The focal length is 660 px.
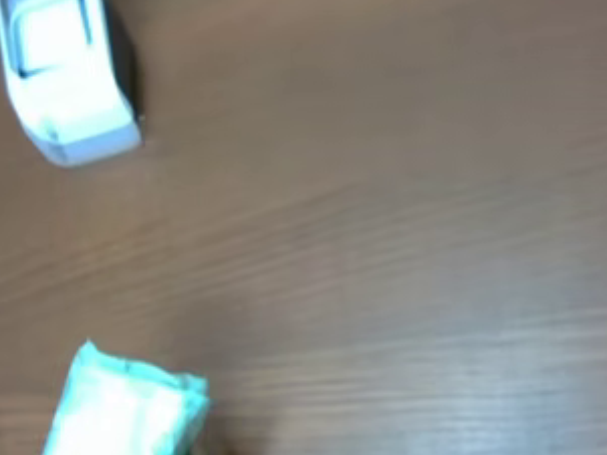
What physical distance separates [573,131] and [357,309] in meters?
0.189

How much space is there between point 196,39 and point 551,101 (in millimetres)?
310

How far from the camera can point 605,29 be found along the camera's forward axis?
0.476 meters

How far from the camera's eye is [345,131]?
1.641 ft

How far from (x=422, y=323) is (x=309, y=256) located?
0.307 ft

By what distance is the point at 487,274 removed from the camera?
416 millimetres

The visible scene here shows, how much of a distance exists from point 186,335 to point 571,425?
0.255 m

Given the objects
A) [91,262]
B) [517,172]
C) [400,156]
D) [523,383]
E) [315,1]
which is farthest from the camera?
[315,1]

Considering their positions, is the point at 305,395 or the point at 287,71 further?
the point at 287,71

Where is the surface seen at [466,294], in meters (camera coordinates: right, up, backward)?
(0.104, -0.043, -0.413)

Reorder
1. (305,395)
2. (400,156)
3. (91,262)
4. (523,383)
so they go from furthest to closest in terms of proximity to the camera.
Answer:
(91,262)
(400,156)
(305,395)
(523,383)

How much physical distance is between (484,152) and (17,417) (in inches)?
15.14

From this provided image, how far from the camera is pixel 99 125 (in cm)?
53.0

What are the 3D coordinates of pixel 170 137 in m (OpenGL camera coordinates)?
(-0.110, 0.074, -0.549)

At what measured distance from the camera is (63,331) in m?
0.489

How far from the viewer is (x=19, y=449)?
0.452m

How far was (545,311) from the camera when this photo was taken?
0.394 meters

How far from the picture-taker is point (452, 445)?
0.373m

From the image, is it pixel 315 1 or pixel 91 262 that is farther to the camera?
pixel 315 1

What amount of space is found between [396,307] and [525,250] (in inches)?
3.51

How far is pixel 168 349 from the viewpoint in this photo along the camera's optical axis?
0.456 meters

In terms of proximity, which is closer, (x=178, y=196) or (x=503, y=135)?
(x=503, y=135)

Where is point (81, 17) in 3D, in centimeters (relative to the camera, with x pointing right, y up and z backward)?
(-17.4, 16.5, -52.4)
